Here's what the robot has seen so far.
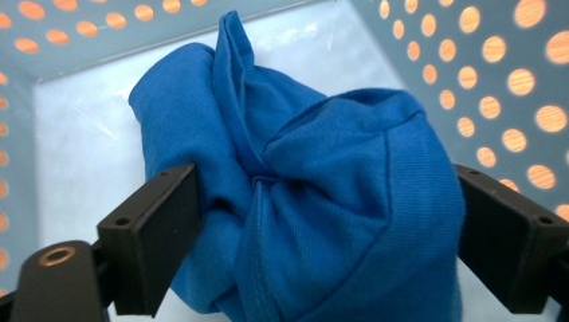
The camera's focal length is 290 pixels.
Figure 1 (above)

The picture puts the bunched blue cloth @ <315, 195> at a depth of 6.3 cm.
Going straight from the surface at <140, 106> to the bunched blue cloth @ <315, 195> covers 9.7 cm.
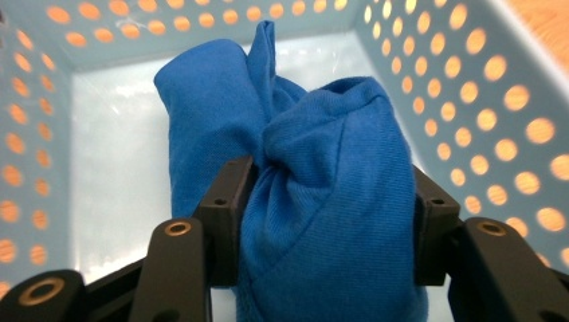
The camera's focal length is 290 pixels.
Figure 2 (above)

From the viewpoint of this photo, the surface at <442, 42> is 14.0 cm away.
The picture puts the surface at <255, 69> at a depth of 12.5 cm.
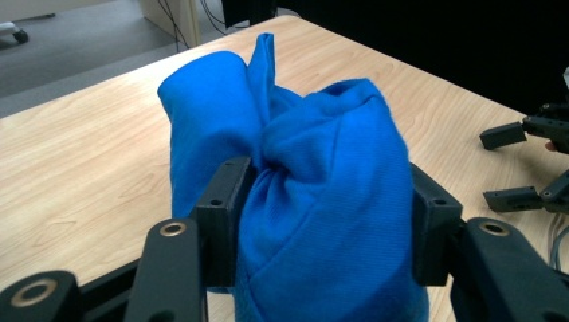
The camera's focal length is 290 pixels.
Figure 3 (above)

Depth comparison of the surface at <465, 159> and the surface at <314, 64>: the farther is the surface at <314, 64>.
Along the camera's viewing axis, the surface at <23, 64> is 136.9 cm out.
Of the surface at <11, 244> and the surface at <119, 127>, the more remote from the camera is the surface at <119, 127>.
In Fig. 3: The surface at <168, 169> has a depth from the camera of 29.1 cm.
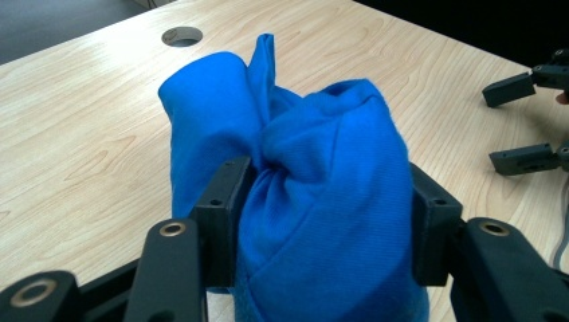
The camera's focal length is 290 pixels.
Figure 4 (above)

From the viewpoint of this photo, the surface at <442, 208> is 7.1 cm away.
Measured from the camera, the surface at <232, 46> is 35.1 cm away.
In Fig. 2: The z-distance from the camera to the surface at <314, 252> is 6.5 cm.
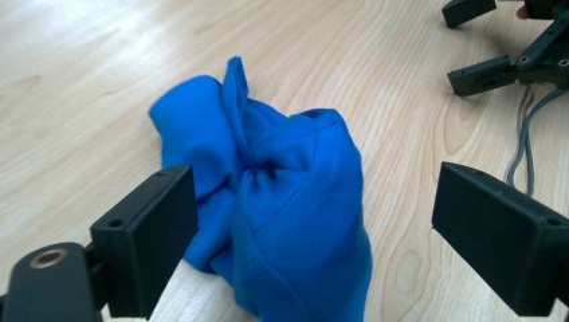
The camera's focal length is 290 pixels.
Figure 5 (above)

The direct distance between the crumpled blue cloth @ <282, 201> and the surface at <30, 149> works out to 17.9 cm.
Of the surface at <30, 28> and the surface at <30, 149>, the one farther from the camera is the surface at <30, 28>.
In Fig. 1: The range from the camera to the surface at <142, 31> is 16.0 cm.
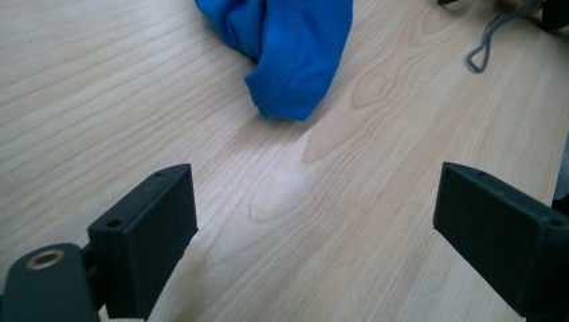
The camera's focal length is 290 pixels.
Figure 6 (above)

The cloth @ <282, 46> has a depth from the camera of 13.8 cm.
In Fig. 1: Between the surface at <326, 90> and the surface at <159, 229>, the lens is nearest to the surface at <159, 229>.
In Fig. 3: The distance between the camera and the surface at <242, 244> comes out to 7.6 cm.
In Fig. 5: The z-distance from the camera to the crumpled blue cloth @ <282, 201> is 9.3 cm.
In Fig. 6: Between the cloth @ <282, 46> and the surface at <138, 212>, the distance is 10.3 cm.
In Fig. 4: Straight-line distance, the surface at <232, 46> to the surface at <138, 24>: 13.0 cm.
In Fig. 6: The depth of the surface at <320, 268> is 12.9 cm.
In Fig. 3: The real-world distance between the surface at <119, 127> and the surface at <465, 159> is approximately 39.7 cm.
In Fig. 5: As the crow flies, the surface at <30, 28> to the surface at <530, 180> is 39.5 cm.
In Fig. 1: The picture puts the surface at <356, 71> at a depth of 16.3 cm.
